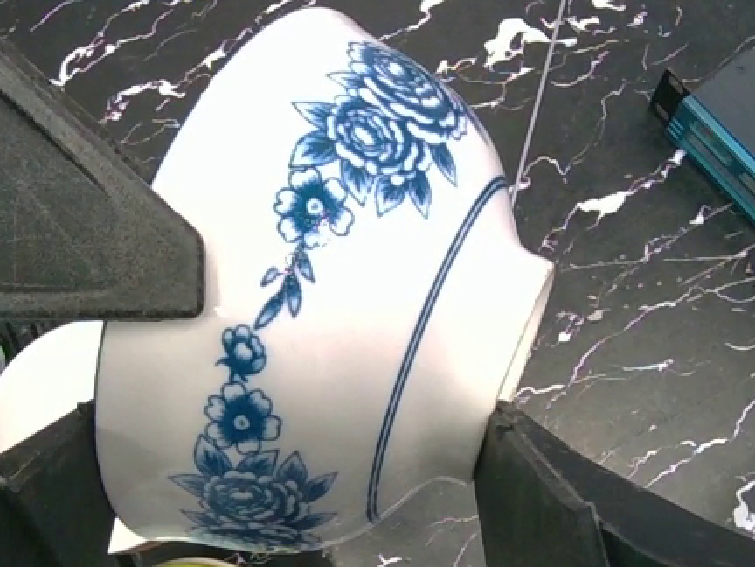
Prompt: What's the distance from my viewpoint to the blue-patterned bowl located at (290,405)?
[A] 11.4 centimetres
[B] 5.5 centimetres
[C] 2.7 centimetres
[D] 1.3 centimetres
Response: A

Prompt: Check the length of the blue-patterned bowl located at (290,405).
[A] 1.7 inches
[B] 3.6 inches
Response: B

